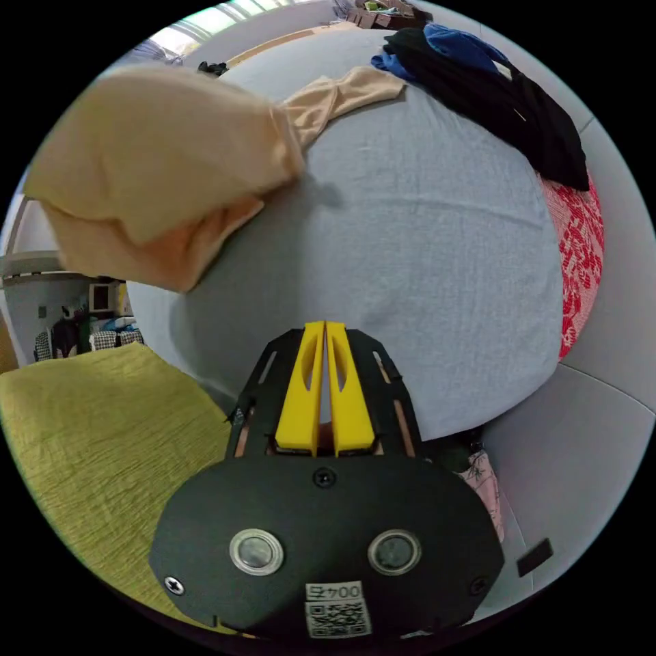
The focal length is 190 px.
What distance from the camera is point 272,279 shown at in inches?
10.71

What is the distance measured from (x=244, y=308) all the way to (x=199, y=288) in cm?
12.7

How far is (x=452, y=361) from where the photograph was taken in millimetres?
217

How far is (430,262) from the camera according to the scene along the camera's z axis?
0.690 feet

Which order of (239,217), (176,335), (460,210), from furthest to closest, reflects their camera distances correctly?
(176,335)
(239,217)
(460,210)

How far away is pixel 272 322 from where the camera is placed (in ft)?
0.919

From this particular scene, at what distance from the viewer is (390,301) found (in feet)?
0.757

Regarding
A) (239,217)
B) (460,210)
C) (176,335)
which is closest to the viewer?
(460,210)

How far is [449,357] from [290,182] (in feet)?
1.146

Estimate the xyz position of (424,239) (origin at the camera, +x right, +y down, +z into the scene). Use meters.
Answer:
(0.124, -0.119, 0.208)

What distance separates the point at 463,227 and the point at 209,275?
421mm

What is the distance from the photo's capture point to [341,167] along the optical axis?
0.725 ft

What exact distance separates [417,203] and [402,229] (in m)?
0.047

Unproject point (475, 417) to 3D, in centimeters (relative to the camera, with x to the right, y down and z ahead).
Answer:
(21.8, 12.4, 21.3)

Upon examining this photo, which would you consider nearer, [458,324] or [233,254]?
[458,324]

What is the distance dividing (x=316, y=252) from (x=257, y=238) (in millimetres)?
107

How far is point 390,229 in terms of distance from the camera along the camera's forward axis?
0.218 meters

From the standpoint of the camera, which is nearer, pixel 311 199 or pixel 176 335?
pixel 311 199

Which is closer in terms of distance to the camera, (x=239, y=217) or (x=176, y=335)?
(x=239, y=217)

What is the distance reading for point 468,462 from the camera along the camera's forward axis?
2.314 ft

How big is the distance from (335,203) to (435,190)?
14.3cm

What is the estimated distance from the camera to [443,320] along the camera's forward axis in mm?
215

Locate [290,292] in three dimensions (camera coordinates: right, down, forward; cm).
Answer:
(-5.4, -5.8, 26.6)
